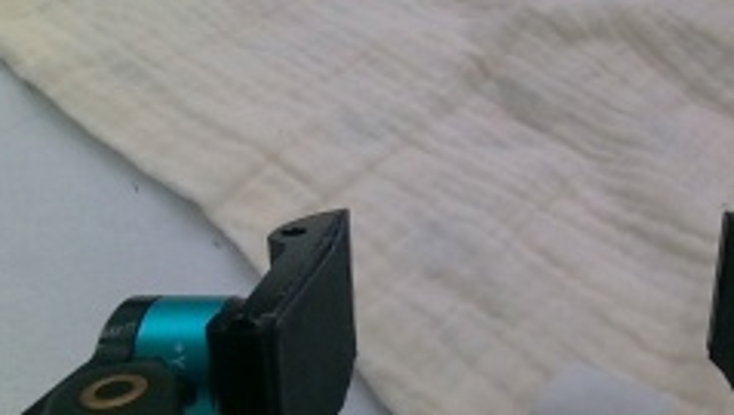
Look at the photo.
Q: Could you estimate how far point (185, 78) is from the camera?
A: The camera is 23.2 cm from point (185, 78).
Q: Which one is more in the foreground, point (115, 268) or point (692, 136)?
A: Should be point (115, 268).
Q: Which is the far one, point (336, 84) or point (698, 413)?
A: Point (336, 84) sits farther back.
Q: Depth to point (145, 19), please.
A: Its depth is about 25.1 cm.
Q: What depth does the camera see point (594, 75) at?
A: Depth: 23.5 cm.
